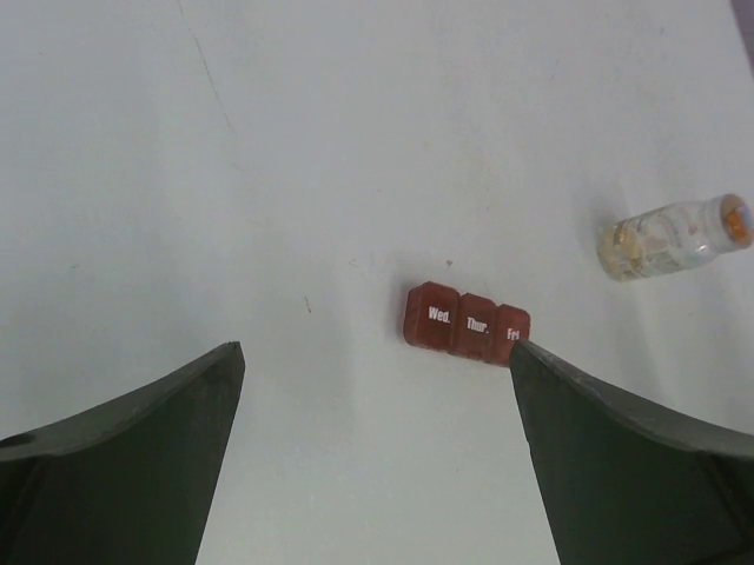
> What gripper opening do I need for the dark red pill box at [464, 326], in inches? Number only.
1.6
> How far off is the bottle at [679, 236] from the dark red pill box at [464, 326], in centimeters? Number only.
18.1
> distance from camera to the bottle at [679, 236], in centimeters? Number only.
32.9
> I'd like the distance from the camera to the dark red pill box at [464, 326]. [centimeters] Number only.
28.4
